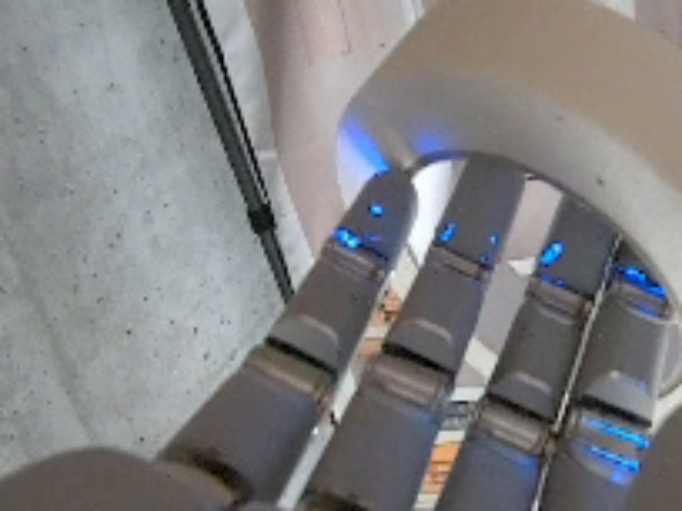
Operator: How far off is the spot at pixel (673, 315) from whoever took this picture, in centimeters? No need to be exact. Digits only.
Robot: 13
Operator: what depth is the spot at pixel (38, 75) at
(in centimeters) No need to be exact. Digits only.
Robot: 76
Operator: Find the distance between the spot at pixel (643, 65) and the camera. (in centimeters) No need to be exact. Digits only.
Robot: 13
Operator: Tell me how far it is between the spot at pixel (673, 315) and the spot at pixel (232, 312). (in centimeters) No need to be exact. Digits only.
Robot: 89
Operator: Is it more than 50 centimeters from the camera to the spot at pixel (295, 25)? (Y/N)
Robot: Y
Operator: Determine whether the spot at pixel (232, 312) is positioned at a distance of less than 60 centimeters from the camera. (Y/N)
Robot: N
